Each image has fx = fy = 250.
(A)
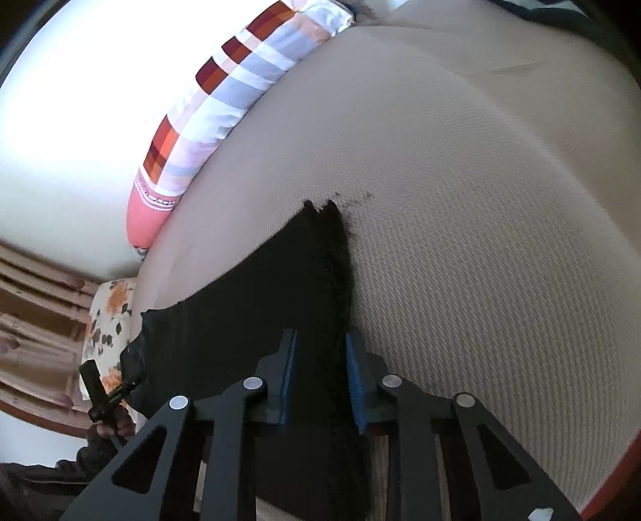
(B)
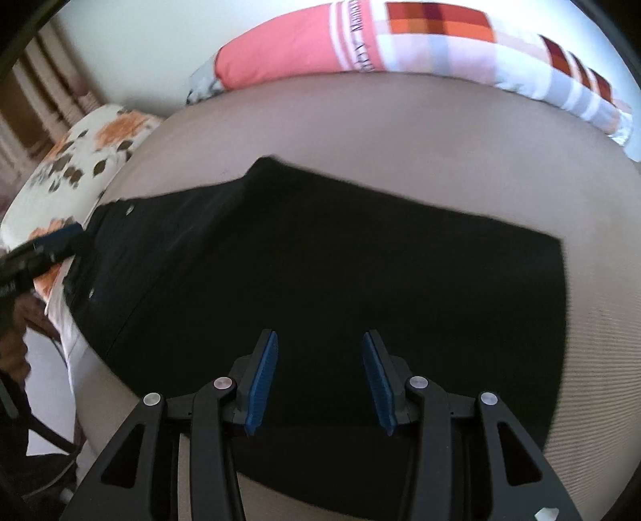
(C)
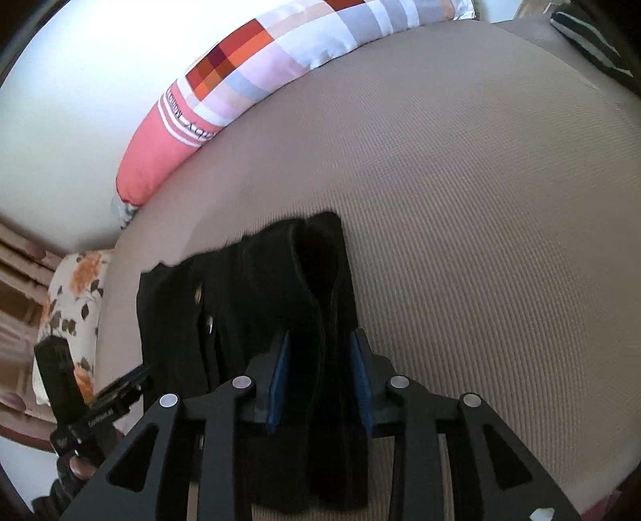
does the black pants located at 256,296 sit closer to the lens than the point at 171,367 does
yes

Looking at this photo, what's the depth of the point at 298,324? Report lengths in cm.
12.0 cm

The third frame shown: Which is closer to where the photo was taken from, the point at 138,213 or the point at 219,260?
the point at 219,260

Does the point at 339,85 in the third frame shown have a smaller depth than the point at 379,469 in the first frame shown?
no

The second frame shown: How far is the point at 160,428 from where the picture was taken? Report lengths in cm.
5.2 cm

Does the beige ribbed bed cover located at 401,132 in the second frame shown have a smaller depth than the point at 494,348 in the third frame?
no

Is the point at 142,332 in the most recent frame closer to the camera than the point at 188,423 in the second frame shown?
no

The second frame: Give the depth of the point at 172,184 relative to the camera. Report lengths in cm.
29.3 cm

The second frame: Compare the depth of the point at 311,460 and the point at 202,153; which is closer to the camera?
the point at 311,460

